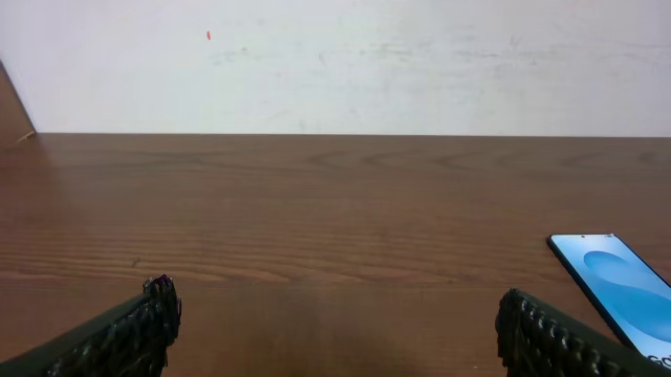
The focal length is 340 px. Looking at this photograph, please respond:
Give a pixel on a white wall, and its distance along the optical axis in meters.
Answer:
[336,63], 0.554 meters

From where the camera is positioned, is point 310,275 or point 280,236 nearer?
point 310,275

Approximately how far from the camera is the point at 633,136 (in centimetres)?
61.0

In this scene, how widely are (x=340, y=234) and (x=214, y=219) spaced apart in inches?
5.98

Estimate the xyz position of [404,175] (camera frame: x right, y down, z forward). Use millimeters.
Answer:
(96, -20, 493)

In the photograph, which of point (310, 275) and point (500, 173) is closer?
point (310, 275)

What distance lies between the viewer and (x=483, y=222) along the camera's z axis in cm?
39.8

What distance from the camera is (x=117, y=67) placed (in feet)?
1.852

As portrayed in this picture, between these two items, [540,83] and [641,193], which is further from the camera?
[540,83]

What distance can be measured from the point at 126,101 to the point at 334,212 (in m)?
0.447

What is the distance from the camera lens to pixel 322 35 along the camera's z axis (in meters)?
0.533

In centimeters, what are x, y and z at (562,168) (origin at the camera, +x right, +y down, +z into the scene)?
(33.9, -3.2, 51.1)

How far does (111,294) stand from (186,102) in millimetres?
383

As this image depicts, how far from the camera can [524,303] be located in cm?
8.5

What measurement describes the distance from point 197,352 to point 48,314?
5.67 inches

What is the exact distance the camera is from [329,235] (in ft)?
1.246

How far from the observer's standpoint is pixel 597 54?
0.540 meters

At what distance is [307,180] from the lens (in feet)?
1.570
